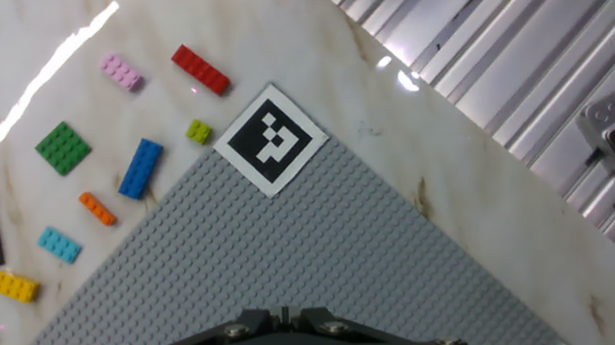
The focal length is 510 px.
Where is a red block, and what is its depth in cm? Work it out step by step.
Position in the image: (185, 58)
Opposite edges: (176, 51), (225, 88)
Span in the image = √((225 - 176)² + (88 - 51)²) = 61 px
True span ≈ 5.0 cm
Distance = focal length × true span / span in the image = 510 × 5.0 / 61 = 41.8 cm
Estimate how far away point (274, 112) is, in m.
0.425
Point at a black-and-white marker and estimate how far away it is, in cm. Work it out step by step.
Position in the image: (272, 138)
Opposite edges: (242, 173), (300, 109)
Span in the image = √((300 - 242)² + (173 - 109)²) = 86 px
True span ≈ 7.1 cm
Distance = focal length × true span / span in the image = 510 × 7.1 / 86 = 42.1 cm
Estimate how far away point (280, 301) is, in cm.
41.9
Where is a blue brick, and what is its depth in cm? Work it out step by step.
Position in the image: (150, 149)
Opposite edges: (128, 197), (152, 141)
Span in the image = √((152 - 128)² + (197 - 141)²) = 61 px
True span ≈ 4.8 cm
Distance = focal length × true span / span in the image = 510 × 4.8 / 61 = 40.1 cm
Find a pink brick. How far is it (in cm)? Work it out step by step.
Position in the image: (114, 67)
Opposite edges: (104, 58), (137, 85)
Span in the image = √((137 - 104)² + (85 - 58)²) = 43 px
True span ≈ 3.4 cm
Distance = focal length × true span / span in the image = 510 × 3.4 / 43 = 40.3 cm
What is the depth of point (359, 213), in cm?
42.4
